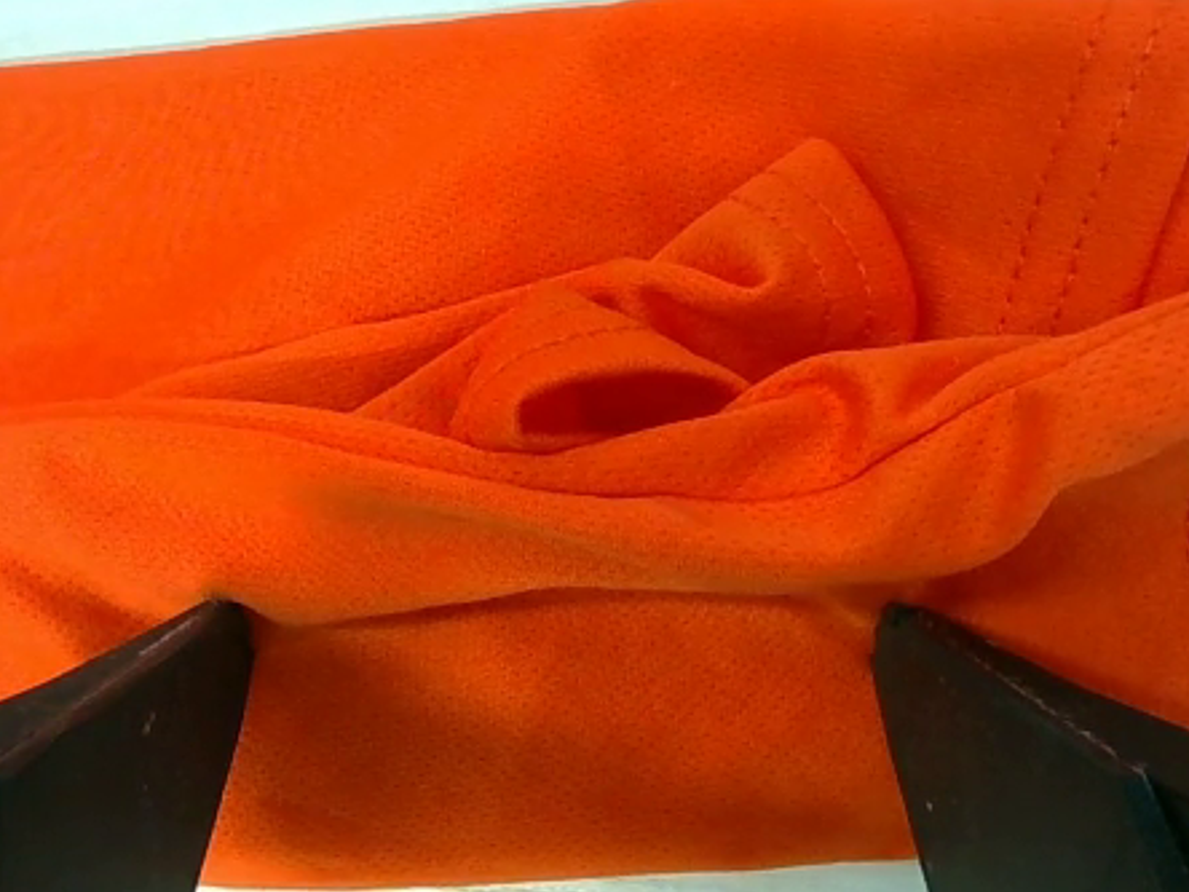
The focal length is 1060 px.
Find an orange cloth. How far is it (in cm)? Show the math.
Position in the image: (561, 357)
Endpoints: (538, 13), (582, 872)
Size in pixels = √((582 − 538)² + (872 − 13)²) = 860 px
Real size ≈ 12.7 cm
Depth = focal length × real size ÷ size in pixels = 1060 × 12.7 ÷ 860 = 15.7 cm
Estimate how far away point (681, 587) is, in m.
0.134
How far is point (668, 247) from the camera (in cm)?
14.6
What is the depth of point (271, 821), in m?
0.155
